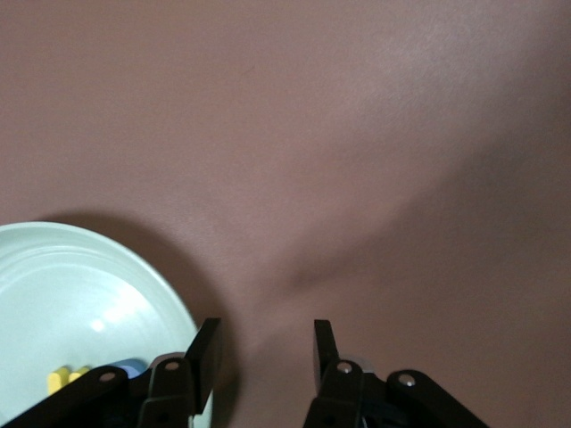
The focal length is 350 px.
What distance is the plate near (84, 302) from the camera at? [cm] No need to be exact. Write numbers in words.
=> twenty-two centimetres
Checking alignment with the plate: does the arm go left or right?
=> left
